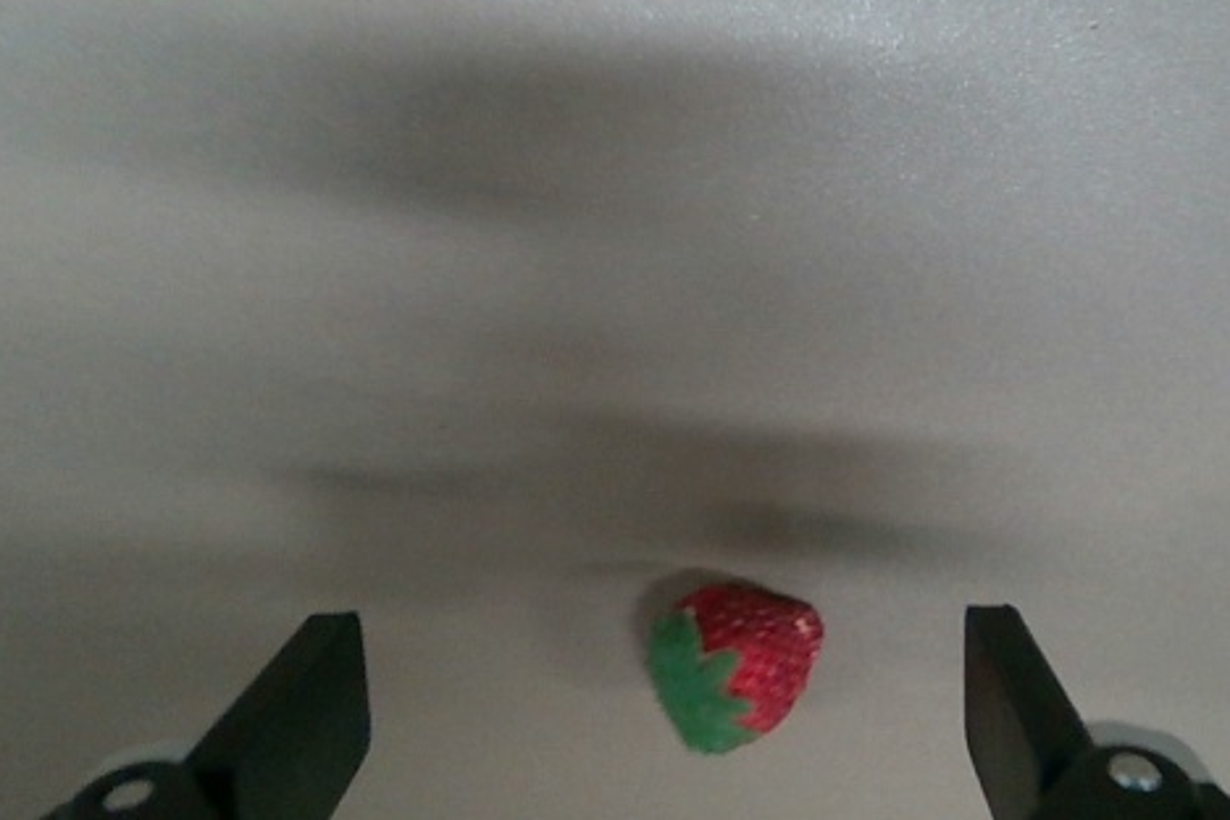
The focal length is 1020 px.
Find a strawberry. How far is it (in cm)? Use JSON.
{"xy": [731, 658], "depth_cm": 20.0}
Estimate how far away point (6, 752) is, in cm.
22.6
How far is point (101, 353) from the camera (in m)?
0.207
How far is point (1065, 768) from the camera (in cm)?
11.1
